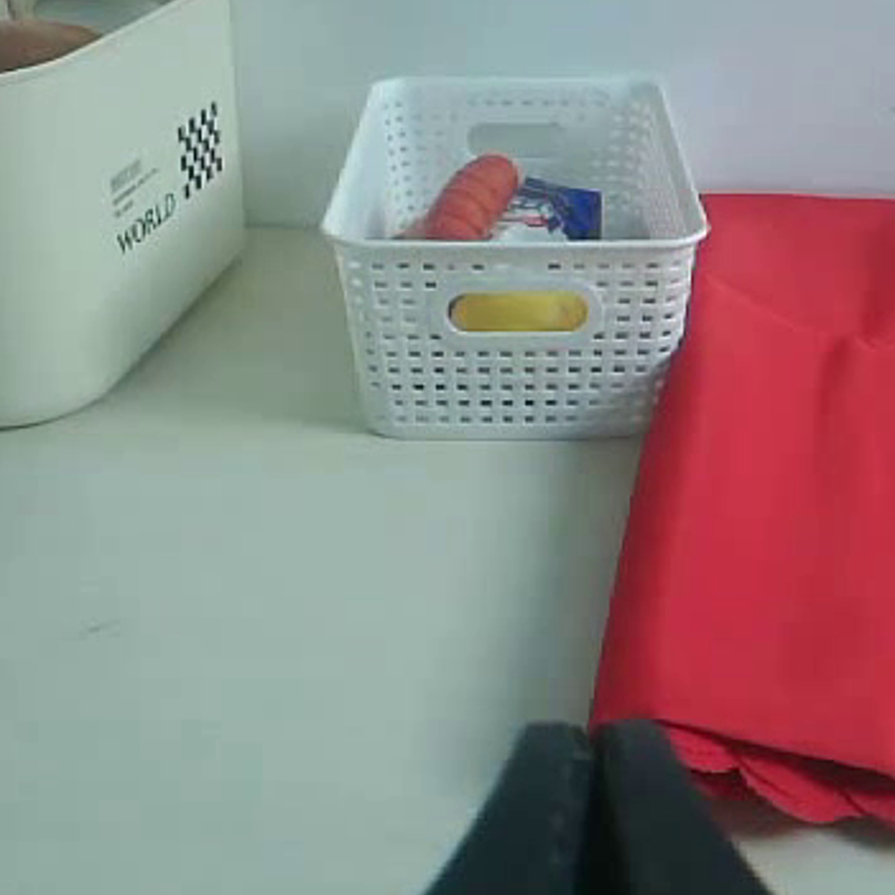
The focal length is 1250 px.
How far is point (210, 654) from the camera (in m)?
0.398
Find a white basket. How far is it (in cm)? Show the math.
Location: (439, 381)
Opposite edges: (337, 258), (692, 258)
Span in the image = 692 - 337 = 355 px
Real span: about 13.1 cm
Depth = focal length * real span / span in the image = 1250 * 13.1 / 355 = 46.1 cm
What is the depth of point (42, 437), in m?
0.506
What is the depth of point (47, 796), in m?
0.347
